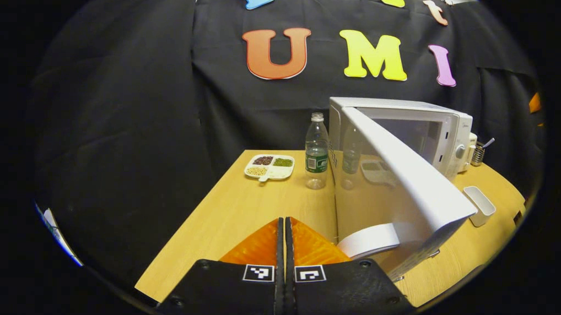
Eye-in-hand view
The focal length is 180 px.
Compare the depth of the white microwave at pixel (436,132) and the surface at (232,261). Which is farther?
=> My answer is the white microwave at pixel (436,132).
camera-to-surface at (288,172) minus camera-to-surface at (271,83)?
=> Approximately -16.8 cm.
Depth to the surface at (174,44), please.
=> Looks like 53.7 cm.
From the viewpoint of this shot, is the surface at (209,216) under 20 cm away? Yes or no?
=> No.
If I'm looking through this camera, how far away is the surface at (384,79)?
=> Maybe 69.2 cm.
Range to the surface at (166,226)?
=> Roughly 69.0 cm.
